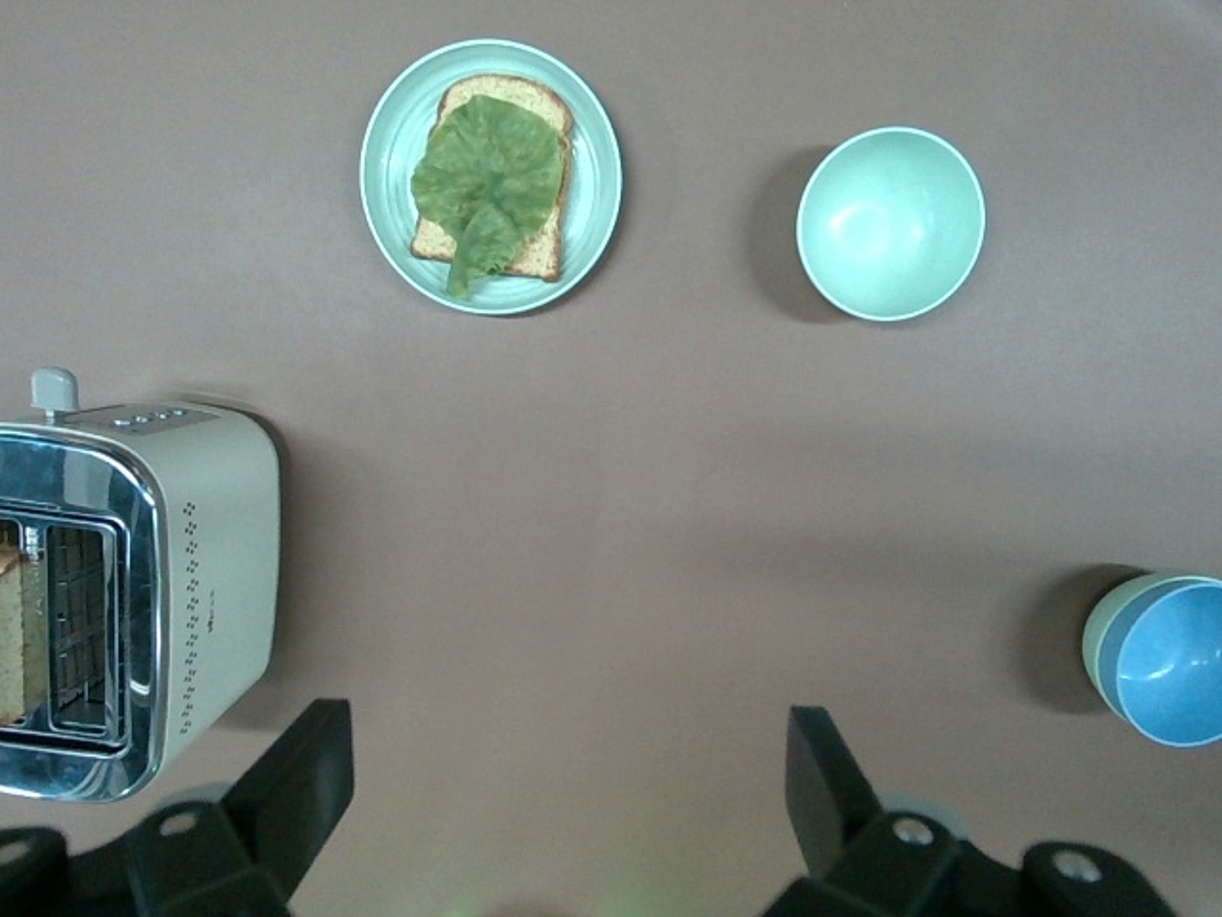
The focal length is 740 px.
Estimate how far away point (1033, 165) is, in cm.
57.2
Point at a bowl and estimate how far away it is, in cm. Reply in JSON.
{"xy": [892, 201], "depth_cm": 56.6}
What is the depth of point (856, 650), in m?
0.64
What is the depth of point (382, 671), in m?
0.66
